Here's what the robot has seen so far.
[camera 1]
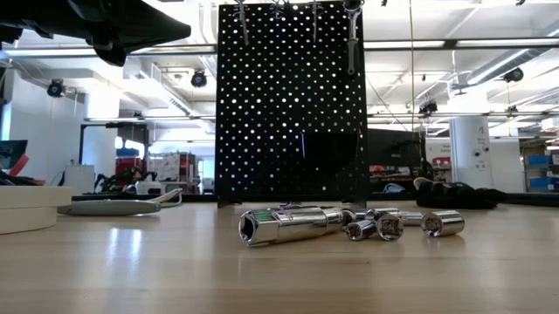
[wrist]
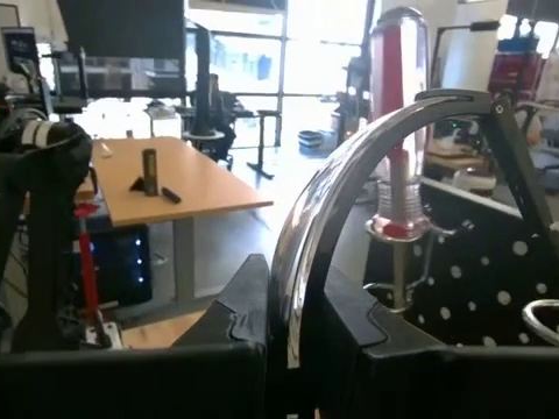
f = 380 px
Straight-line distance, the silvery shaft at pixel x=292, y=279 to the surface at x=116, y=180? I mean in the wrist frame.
82.1 in.
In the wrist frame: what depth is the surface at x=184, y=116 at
142.4 in.
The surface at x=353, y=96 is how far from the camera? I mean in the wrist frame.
160.8 in.
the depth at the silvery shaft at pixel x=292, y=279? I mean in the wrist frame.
3.3 in.
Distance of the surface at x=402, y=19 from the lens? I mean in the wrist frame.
5.6 in.
